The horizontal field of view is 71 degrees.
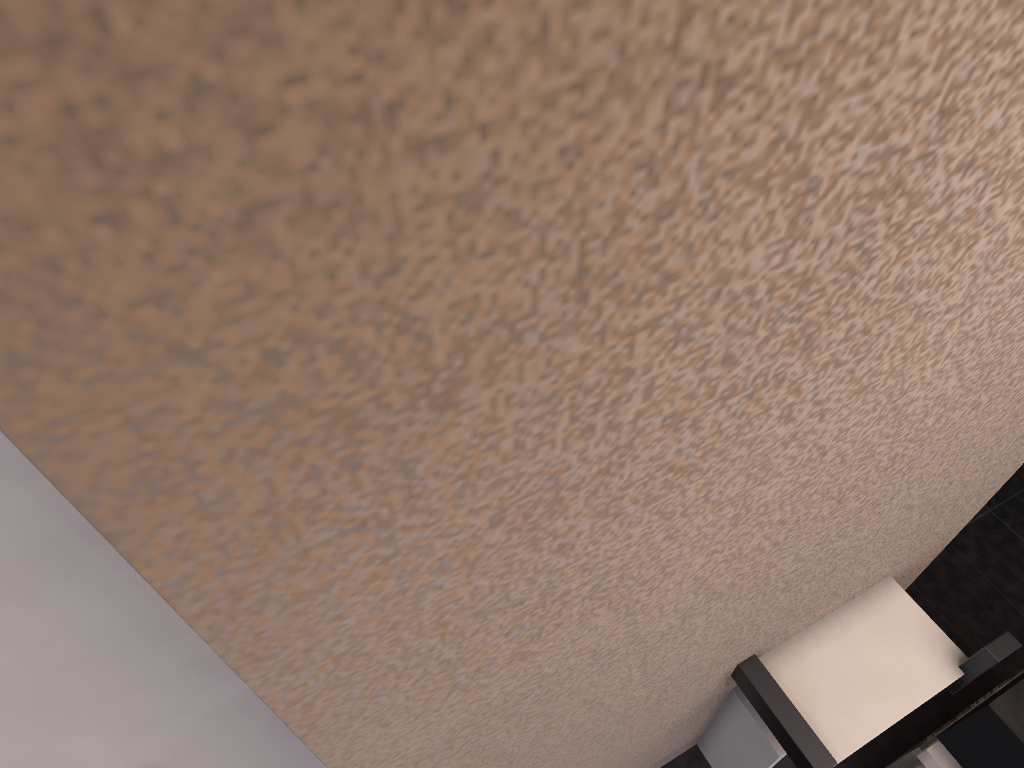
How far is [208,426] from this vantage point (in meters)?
0.28

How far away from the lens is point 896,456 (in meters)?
0.82

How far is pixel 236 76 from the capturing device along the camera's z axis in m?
0.20

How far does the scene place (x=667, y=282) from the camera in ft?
1.21

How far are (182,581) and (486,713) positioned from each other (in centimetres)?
47.5

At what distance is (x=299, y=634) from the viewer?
1.418ft

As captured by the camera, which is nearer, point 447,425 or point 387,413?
point 387,413

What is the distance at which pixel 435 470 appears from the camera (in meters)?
0.38

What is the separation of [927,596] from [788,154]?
239.8 cm

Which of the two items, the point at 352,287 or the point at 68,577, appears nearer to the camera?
the point at 352,287

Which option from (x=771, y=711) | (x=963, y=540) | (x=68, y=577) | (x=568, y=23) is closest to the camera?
(x=568, y=23)

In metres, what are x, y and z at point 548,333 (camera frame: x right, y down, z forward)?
(0.018, -0.024, 0.349)

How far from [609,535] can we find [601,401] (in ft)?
0.60

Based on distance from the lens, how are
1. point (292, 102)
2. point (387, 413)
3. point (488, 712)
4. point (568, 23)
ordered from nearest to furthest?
point (292, 102) → point (568, 23) → point (387, 413) → point (488, 712)

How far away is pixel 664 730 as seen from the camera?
1.37 m

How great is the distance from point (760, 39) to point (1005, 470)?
1.24 meters

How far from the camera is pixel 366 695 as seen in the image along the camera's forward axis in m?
0.55

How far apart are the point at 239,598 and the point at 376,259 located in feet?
0.70

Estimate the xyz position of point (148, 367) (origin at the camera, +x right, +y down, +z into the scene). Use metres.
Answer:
(-0.127, -0.006, 0.251)

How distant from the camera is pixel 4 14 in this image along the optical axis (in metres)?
0.17

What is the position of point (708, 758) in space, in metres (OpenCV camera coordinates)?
(0.467, 0.890, 1.710)

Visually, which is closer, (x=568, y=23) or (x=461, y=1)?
(x=461, y=1)

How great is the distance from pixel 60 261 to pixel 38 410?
60 mm
